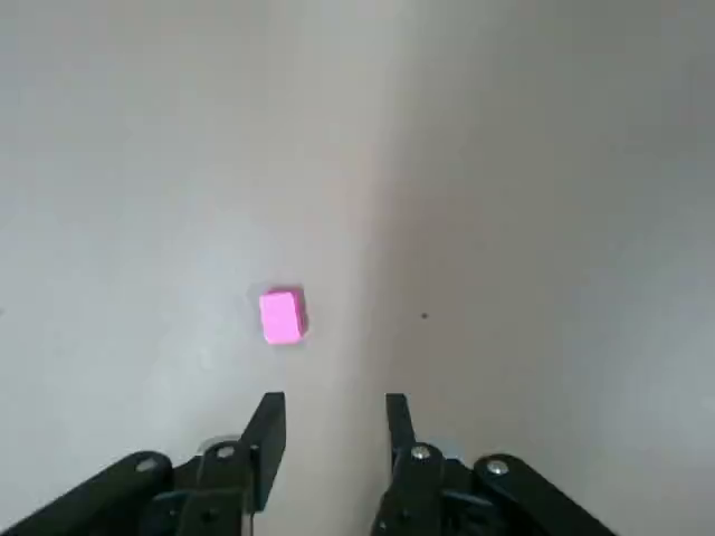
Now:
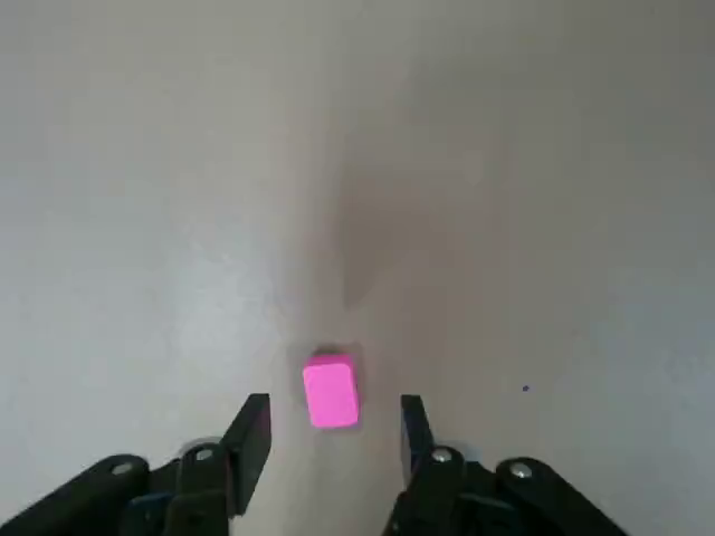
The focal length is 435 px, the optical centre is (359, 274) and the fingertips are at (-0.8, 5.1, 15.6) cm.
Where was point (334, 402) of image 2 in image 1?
[283, 322]
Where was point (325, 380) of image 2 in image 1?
[276, 306]
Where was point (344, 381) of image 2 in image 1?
[290, 306]
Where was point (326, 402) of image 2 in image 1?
[277, 323]
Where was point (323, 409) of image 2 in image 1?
[274, 328]
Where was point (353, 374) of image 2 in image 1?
[297, 302]
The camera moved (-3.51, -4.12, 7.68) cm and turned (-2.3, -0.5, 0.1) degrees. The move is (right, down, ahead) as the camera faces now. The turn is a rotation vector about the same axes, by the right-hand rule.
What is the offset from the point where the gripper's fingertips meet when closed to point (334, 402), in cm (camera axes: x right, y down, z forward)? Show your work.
In image 1: (283, 322)
Lens distortion: small
Without the rotation = (283, 322) rotated by (2.3, 0.5, -0.1) degrees = (287, 304)
Disparity in y = 304 - 402 = -98 px
Pixels from centre = 304 - 274 = 30 px
Depth = (focal length * move down - pixels from centre * move ahead) / disparity = (435 * (-4.12) - 30 * 7.68) / (-98) = (-1792.2 - 230.4) / (-98) = -2022.6 / (-98) = 20.6 cm
Right of the camera = (x - centre x) * depth / focal length = (334 - 359) * 20.6 / 435 = -1.2 cm
Down from the camera = (y - centre y) * depth / focal length = (402 - 274) * 20.6 / 435 = 6.1 cm
From the fingertips = (right, down, depth) - fingertips = (-1.2, 6.1, 20.6) - (-0.8, 5.1, 15.6) = (-0.4, 1.0, 5.0) cm
Between the fingers? no
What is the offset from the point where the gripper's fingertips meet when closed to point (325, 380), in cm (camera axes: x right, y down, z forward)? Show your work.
In image 1: (276, 306)
Lens distortion: small
Without the rotation = (276, 306) rotated by (2.3, 0.5, -0.1) degrees = (280, 289)
Disparity in y = 289 - 380 = -91 px
Pixels from centre = 289 - 274 = 15 px
Depth = (focal length * move down - pixels from centre * move ahead) / disparity = (435 * (-4.12) - 15 * 7.68) / (-91) = (-1792.2 - 115.2) / (-91) = -1907.4 / (-91) = 21.0 cm
Right of the camera = (x - centre x) * depth / focal length = (325 - 359) * 21.0 / 435 = -1.6 cm
Down from the camera = (y - centre y) * depth / focal length = (380 - 274) * 21.0 / 435 = 5.1 cm
From the fingertips = (right, down, depth) - fingertips = (-1.6, 5.1, 21.0) - (-0.8, 5.1, 15.6) = (-0.8, 0.0, 5.4) cm
Between the fingers? no
